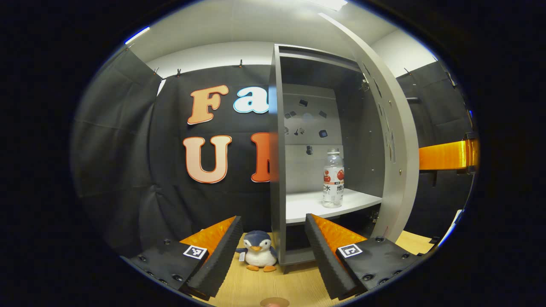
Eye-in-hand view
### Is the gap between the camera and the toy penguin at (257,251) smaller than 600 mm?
Yes.

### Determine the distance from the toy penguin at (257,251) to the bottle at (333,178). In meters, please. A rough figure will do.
Approx. 0.37 m.

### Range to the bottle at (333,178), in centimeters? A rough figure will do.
Approx. 36 cm.

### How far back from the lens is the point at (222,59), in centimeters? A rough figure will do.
Approx. 82 cm.

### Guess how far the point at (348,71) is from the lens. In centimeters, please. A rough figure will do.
Approx. 40 cm.

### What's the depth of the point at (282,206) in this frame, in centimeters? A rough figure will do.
Approx. 29 cm.

